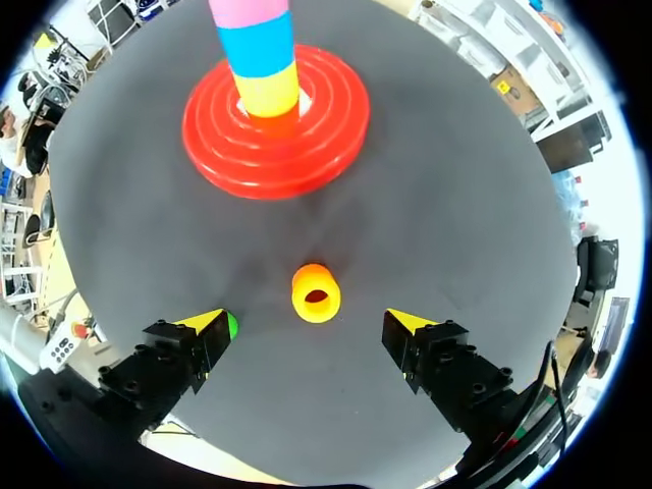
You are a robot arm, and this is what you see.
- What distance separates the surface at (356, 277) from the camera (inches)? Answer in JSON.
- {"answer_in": 6.5}
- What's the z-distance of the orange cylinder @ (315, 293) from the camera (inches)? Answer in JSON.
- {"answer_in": 4.7}
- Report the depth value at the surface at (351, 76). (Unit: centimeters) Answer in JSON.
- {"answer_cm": 15.2}
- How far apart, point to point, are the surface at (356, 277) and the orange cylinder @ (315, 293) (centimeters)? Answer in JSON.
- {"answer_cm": 5.8}
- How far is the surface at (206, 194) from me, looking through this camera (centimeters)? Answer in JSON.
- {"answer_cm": 16.6}
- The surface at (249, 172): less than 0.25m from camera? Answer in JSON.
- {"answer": true}
